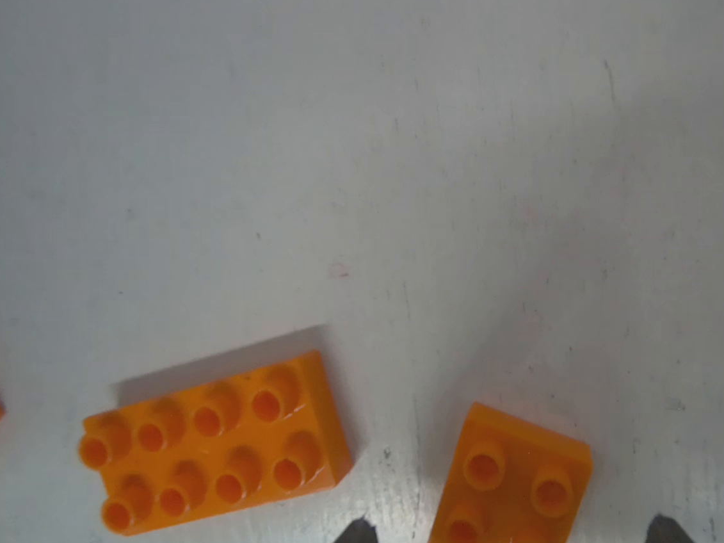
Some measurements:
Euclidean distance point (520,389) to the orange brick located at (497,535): 30 mm
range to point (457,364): 101 mm
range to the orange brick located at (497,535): 90 mm
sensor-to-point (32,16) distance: 132 mm
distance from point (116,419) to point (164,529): 33 mm
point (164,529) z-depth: 133 mm
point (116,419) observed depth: 125 mm
